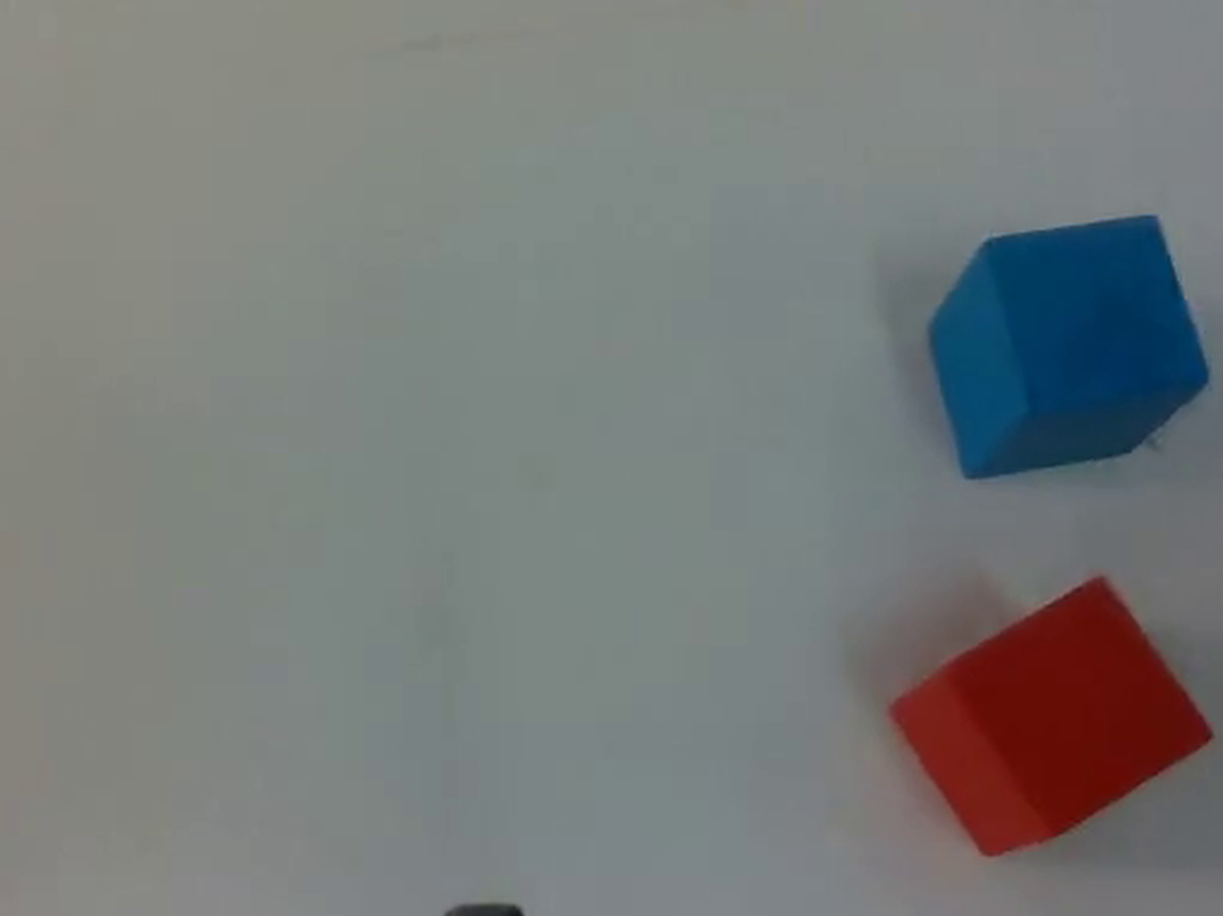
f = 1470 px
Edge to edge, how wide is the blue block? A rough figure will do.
7cm.
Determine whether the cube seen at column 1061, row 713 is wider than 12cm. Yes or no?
No.
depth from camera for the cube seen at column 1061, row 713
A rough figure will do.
36cm.
